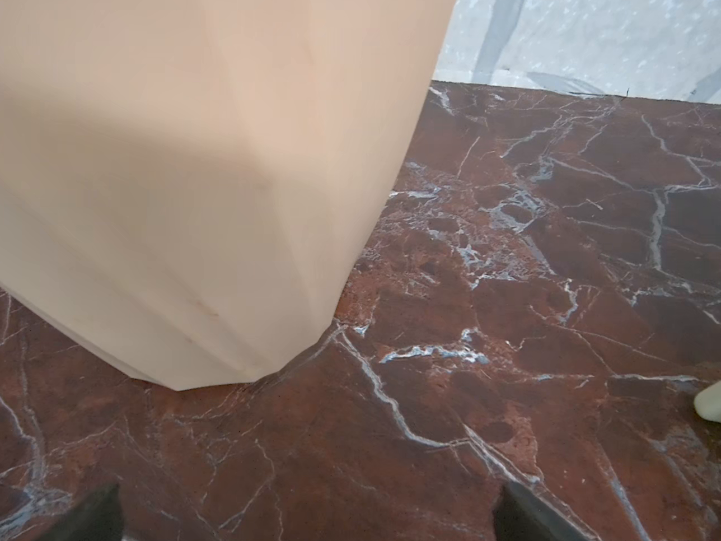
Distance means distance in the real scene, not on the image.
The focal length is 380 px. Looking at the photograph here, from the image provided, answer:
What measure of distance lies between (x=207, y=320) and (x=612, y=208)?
11.41 inches

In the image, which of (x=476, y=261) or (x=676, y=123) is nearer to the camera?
(x=476, y=261)

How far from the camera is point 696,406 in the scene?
0.658ft

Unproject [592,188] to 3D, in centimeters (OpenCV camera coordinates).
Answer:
(16.6, -5.5, 30.7)

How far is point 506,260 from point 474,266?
0.022 meters

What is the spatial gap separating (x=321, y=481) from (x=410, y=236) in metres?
0.151

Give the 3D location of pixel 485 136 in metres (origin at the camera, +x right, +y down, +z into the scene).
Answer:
(0.100, -0.102, 0.337)

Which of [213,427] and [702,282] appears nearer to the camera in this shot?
[213,427]

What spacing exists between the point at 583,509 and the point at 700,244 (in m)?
0.203

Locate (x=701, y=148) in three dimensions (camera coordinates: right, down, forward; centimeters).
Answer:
(27.3, -9.2, 35.8)

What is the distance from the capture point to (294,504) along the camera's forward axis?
148mm

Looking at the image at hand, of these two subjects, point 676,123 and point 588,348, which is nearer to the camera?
point 588,348

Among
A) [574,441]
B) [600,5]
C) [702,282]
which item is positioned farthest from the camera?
[600,5]

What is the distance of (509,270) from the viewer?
24.6 cm

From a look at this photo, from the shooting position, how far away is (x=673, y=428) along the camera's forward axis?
19.6 centimetres

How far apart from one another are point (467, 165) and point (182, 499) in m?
0.280

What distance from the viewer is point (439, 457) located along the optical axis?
6.67 inches

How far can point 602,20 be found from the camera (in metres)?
0.381

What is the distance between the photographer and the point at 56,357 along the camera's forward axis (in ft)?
0.554

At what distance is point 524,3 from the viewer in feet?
1.212

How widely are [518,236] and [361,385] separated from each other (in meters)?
0.149

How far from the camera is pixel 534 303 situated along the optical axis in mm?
232

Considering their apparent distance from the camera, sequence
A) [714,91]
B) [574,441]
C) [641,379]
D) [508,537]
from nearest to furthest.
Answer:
[508,537], [574,441], [641,379], [714,91]
